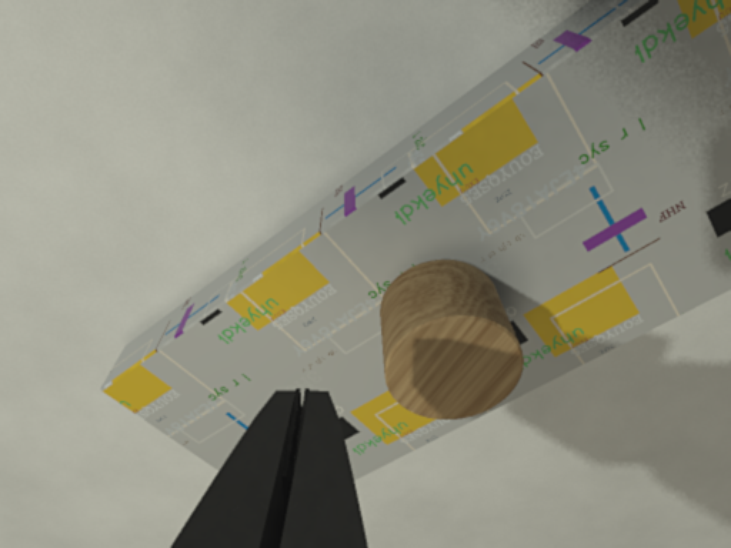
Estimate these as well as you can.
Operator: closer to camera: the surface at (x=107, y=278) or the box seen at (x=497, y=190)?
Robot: When the surface at (x=107, y=278) and the box seen at (x=497, y=190) are compared by distance to the camera, the closer is the box seen at (x=497, y=190).
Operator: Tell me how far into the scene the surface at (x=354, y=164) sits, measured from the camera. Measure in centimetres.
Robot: The depth of the surface at (x=354, y=164) is 16.8 centimeters.
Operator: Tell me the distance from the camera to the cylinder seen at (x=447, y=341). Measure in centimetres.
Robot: The cylinder seen at (x=447, y=341) lies at roughly 13.6 centimeters from the camera.
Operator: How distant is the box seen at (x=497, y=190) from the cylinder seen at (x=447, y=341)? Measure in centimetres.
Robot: The box seen at (x=497, y=190) lies at a distance from the cylinder seen at (x=447, y=341) of about 4.6 centimeters.
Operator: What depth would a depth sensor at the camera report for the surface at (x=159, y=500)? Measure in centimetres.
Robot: Measured from the camera, the surface at (x=159, y=500) is 25.9 centimeters away.
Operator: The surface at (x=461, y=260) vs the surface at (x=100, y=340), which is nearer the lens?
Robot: Between the surface at (x=461, y=260) and the surface at (x=100, y=340), the one more in the foreground is the surface at (x=461, y=260).
